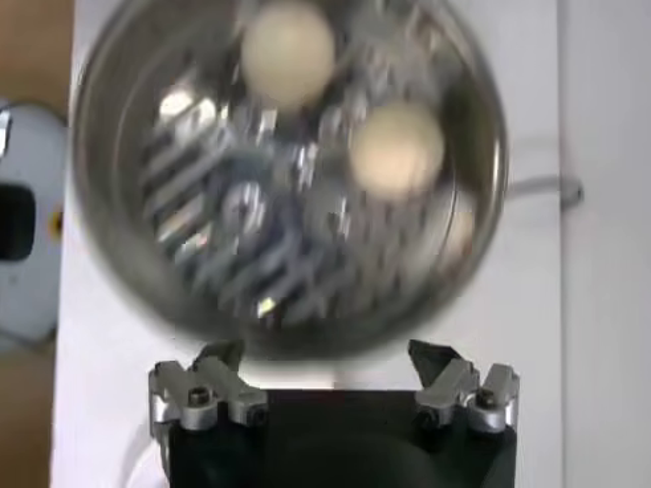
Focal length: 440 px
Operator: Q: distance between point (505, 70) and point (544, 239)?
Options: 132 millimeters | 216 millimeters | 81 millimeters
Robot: 216 millimeters
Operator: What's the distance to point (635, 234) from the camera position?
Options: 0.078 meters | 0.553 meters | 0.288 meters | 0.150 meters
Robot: 0.553 meters
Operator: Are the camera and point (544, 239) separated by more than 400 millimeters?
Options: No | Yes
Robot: Yes
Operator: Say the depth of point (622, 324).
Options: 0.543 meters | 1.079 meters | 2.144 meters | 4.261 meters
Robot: 0.543 meters
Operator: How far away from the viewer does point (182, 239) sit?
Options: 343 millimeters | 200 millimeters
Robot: 343 millimeters
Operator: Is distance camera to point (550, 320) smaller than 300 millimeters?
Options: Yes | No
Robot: No
